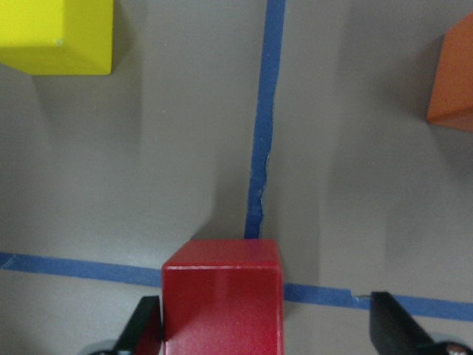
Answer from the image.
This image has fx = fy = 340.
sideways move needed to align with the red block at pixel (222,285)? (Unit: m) 0.018 m to the left
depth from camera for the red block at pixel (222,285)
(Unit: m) 0.138 m
